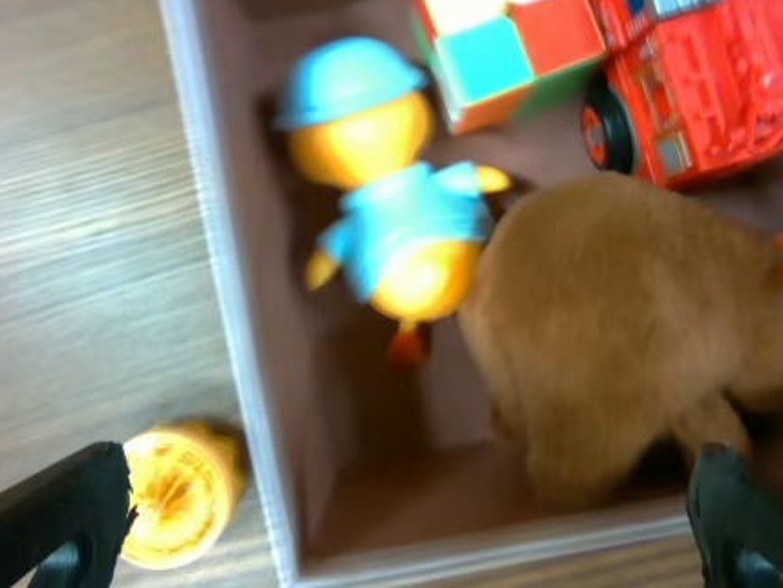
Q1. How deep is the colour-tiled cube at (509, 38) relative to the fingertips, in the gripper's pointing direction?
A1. 132 millimetres

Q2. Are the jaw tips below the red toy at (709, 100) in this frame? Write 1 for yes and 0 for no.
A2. 1

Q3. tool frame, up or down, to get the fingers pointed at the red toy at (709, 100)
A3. up

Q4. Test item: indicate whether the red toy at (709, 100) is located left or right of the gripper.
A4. right

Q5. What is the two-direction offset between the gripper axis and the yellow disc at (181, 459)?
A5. 87 millimetres left / 90 millimetres down

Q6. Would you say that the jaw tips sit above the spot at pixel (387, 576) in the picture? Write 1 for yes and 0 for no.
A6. 1

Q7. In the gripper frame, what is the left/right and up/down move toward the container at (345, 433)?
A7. 27 millimetres left / 96 millimetres down

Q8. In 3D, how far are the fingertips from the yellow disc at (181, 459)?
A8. 156 millimetres

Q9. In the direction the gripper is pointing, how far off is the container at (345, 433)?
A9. 114 millimetres

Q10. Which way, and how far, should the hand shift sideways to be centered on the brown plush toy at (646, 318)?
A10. 68 millimetres right

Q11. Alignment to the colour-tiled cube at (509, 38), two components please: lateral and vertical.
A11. 32 millimetres right / 55 millimetres up

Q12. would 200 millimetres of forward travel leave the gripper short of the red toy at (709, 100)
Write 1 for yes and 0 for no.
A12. 0

